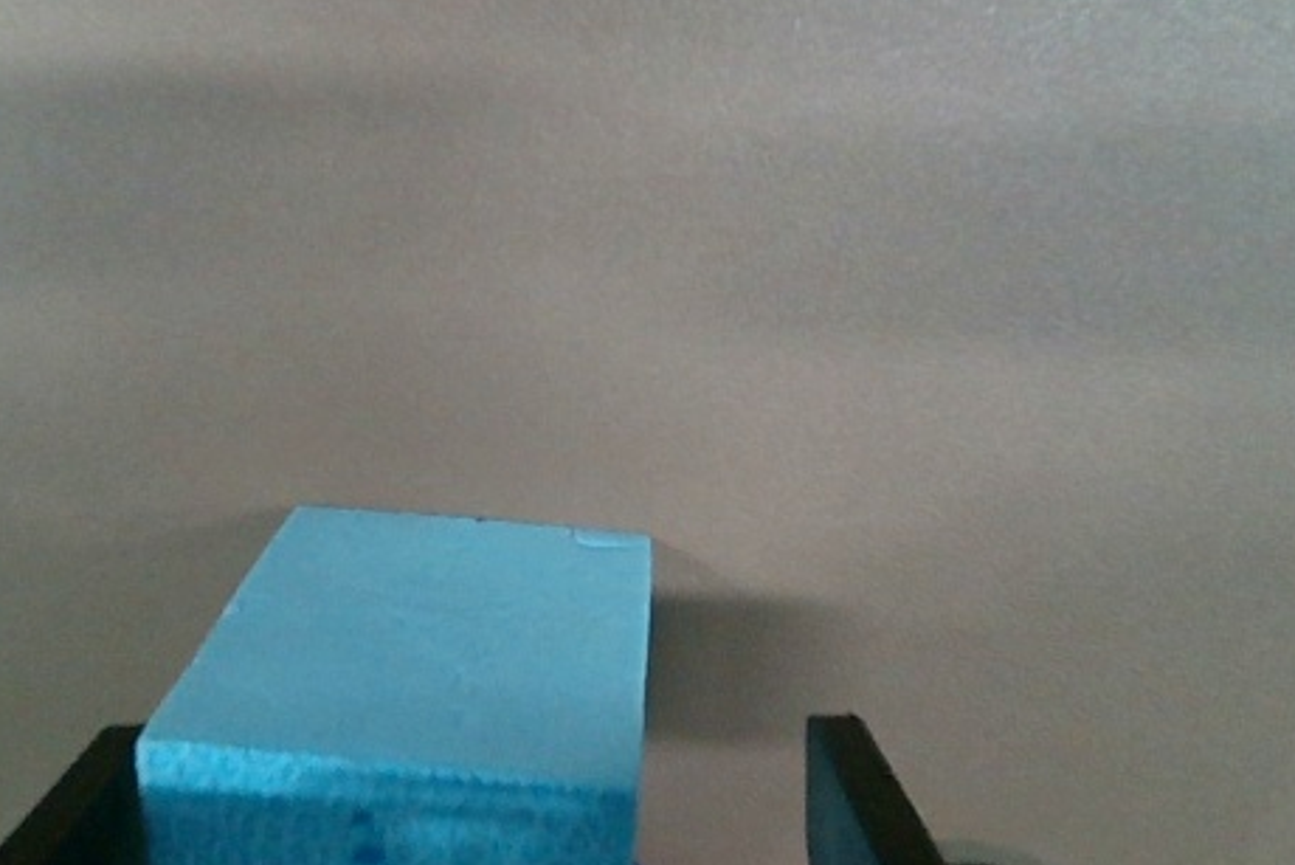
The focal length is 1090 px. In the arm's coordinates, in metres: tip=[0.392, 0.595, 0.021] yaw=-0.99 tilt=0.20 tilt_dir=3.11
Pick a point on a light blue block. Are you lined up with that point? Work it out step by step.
Light blue block: at (412, 764)
Going straight down, the gripper lands at: (489, 736)
Error right in the image ≈ -0.002 m
Error up in the image ≈ 0.024 m, after correcting for the viewing angle (in raw pixels, the point is below the landing spot)
Image right, in the arm's axes = (cos(yaw), sin(yaw)) = (cos(-0.99), sin(-0.99)) = (0.549, -0.836)
Image up, in the arm's axes = (-sin(yaw), cos(yaw)) = (0.836, 0.549)
Move = error right × image right + error up × image up = -0.002 × (0.549, -0.836) + 0.024 × (0.836, 0.549) = (0.019, 0.015) m
Target = tip + move = (0.392, 0.595) + (0.019, 0.015) = (0.411, 0.610) m
Distance to move = √(0.019² + 0.015²) = 0.024 m
Lined up (within 0.02 m)? 0.024 ≥ 0.02, so no
